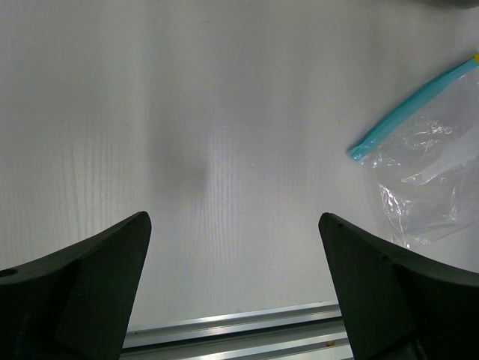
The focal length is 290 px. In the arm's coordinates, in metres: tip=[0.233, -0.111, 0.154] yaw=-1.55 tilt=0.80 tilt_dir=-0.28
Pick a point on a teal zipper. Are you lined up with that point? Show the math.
Teal zipper: at (388, 124)
Going straight down, the gripper lands at: (195, 186)
Offset right in the picture ≈ 0.221 m
Offset up in the picture ≈ 0.068 m
Picture right, in the arm's axes = (cos(yaw), sin(yaw)) = (cos(-1.55), sin(-1.55)) = (0.021, -1.000)
Picture up, in the arm's axes = (-sin(yaw), cos(yaw)) = (1.000, 0.021)
Move = offset right · picture right + offset up · picture up = 0.221 · (0.021, -1.000) + 0.068 · (1.000, 0.021) = (0.073, -0.220) m
New position = tip + move = (0.233, -0.111) + (0.073, -0.220) = (0.306, -0.331) m
Distance to move = √(0.073² + (-0.220)²) = 0.232 m
Lined up (within 0.02 m)? 0.232 ≥ 0.02, so no
